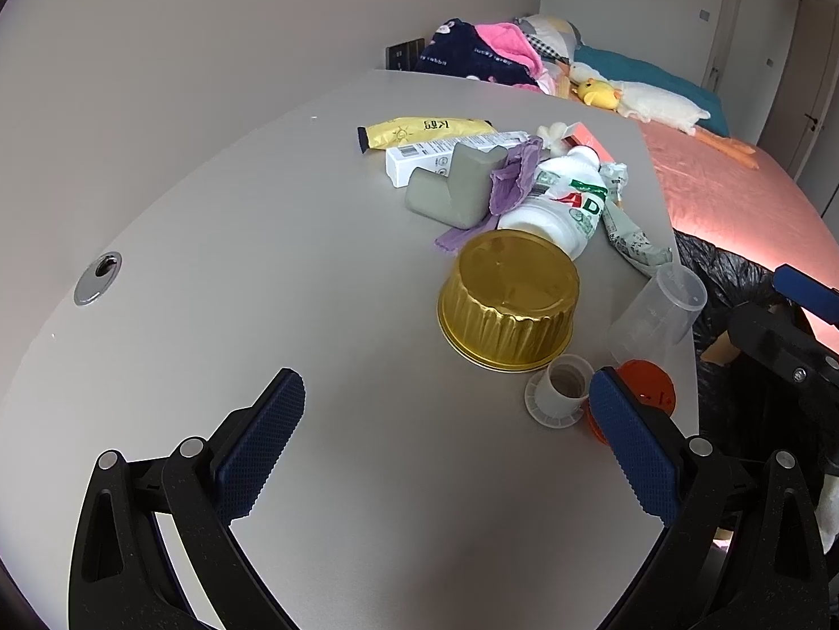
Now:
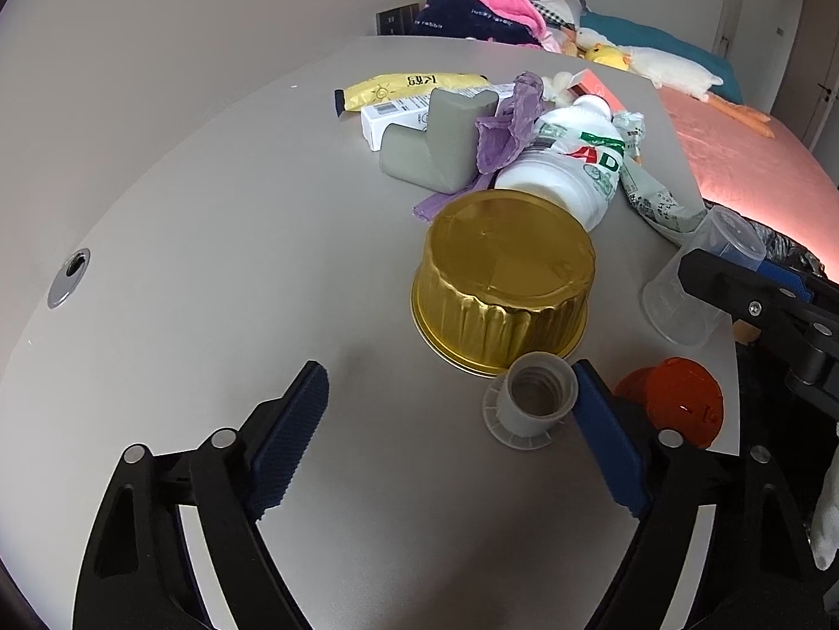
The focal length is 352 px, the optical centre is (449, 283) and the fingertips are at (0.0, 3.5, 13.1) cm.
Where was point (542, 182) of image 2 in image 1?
[535, 222]
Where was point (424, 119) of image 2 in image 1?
[441, 163]
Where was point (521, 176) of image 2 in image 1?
[520, 217]
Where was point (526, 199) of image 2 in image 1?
[525, 237]
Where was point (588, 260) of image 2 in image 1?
[573, 284]
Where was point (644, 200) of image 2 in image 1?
[621, 239]
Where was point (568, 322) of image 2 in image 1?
[559, 329]
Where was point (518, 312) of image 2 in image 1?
[524, 320]
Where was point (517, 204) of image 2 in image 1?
[519, 241]
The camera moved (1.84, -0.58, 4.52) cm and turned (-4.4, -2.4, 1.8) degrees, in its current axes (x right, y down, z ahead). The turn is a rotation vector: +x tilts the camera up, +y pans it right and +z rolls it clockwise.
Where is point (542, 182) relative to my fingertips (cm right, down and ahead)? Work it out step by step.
Match in image 1: (535, 222)
Lens distortion: small
Without the rotation = (535, 222) rotated by (4.4, 2.4, -1.8) degrees = (550, 190)
Disparity in x = 550 − 542 = 8 px, too small to triangulate
Depth ≈ 15.2 cm
Right of the camera ≈ 4.2 cm
Down from the camera ≈ -4.6 cm
From the fingertips = (right, down, depth) − fingertips = (4.2, -4.6, 15.2) − (0.0, 3.5, 13.1) = (4.2, -8.1, 2.1) cm
Is that point where the fingertips would close? no
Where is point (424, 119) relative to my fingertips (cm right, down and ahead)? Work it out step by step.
Match in image 1: (441, 163)
Lens distortion: small
Without the rotation = (441, 163) rotated by (4.4, 2.4, -1.8) degrees = (451, 132)
Disparity in x = 451 − 424 = 27 px
Pixels from centre = 451 − 449 = 2 px
Depth = (focal length × move right − pixels from centre × move ahead) ÷ disparity = (352 × 1.84 − 2 × 4.52) ÷ 27 = (647.68 − 9.04) ÷ 27 = 638.64 ÷ 27 = 23.7 cm
Right of the camera ≈ -1.9 cm
Down from the camera ≈ -12.0 cm
From the fingertips = (right, down, depth) − fingertips = (-1.9, -12.0, 23.7) − (0.0, 3.5, 13.1) = (-1.9, -15.5, 10.6) cm
Is that point where the fingertips would close? no
